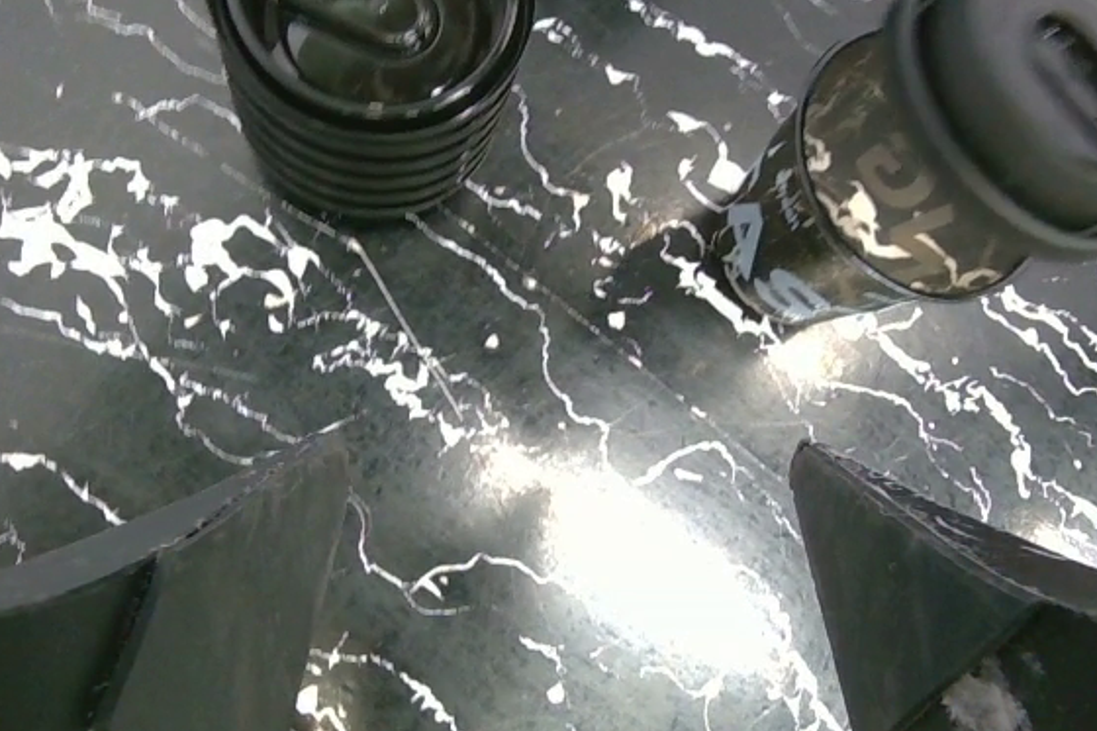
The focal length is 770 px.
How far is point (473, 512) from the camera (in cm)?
26.9
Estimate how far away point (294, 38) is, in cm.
22.3
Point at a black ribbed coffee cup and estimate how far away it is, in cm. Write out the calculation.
Location: (371, 8)
Endpoints: (222, 52), (522, 52)
Size in the image = 522 - 222 = 300 px
Actual size ≈ 8.0 cm
Distance from the camera = focal length * actual size / size in the image = 770 * 8.0 / 300 = 20.5 cm
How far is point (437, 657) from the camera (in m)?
0.26
